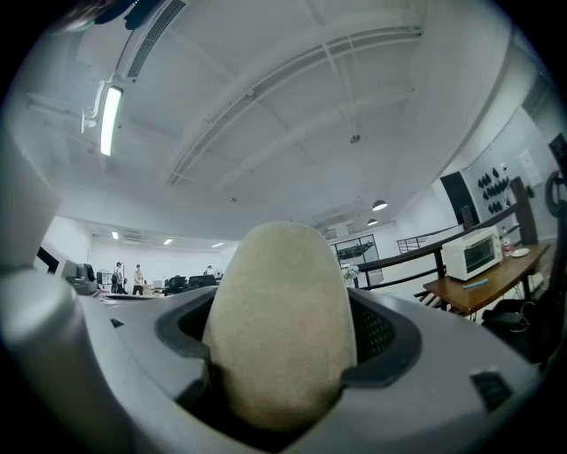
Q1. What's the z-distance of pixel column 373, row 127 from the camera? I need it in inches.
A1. Maybe 86.0 in.

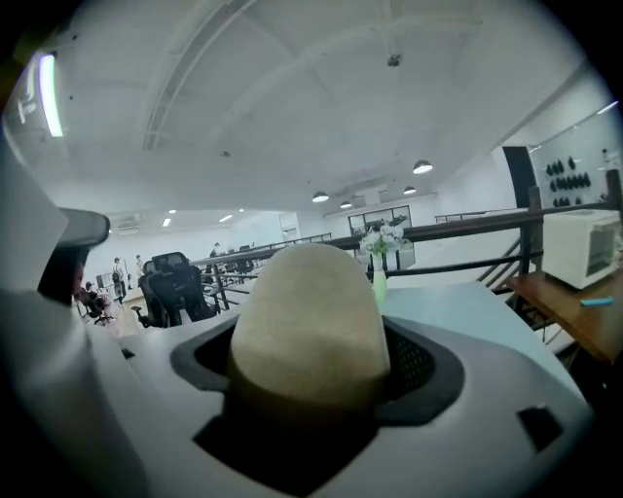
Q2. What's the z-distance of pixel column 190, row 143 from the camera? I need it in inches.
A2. Maybe 86.4 in.

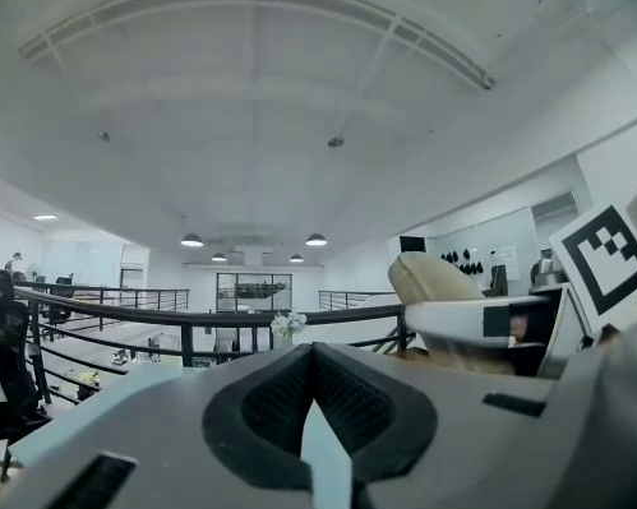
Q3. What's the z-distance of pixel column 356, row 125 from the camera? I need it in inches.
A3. Maybe 100.6 in.

